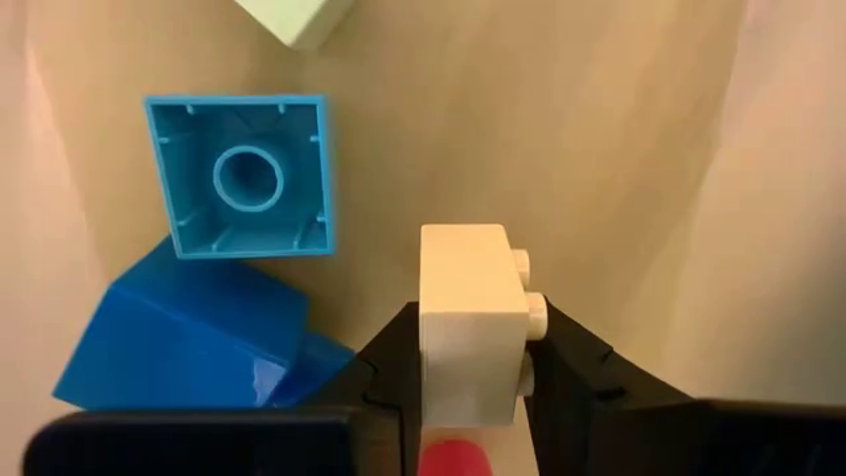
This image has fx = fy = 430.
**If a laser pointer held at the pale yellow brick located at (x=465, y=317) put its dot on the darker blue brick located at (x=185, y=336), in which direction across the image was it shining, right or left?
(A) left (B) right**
A

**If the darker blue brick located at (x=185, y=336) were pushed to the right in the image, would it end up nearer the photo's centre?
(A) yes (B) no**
A

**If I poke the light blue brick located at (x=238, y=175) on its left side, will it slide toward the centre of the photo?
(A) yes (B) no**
A

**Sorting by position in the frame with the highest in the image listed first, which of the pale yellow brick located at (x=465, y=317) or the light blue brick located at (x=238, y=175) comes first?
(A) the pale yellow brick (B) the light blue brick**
B

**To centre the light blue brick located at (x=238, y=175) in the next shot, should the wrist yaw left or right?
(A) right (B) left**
B

